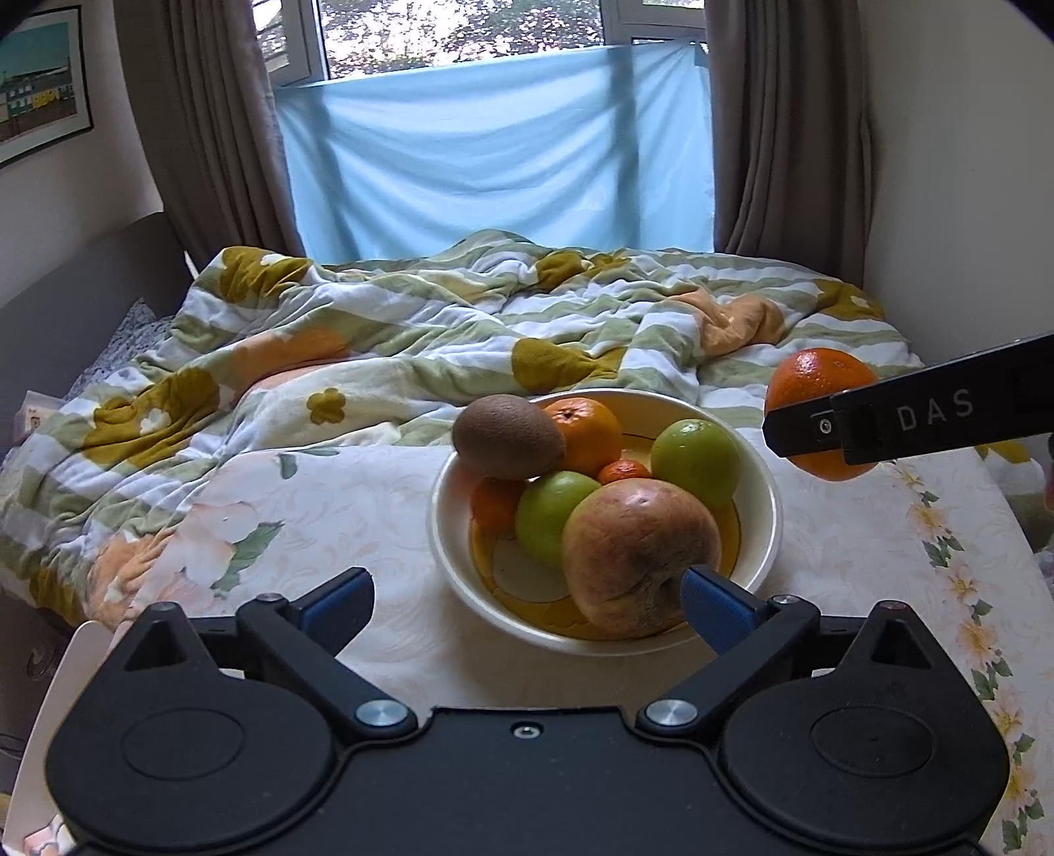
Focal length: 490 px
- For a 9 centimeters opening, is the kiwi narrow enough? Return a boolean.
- True
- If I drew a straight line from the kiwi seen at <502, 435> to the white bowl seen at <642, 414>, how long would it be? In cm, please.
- 12.0 centimeters.
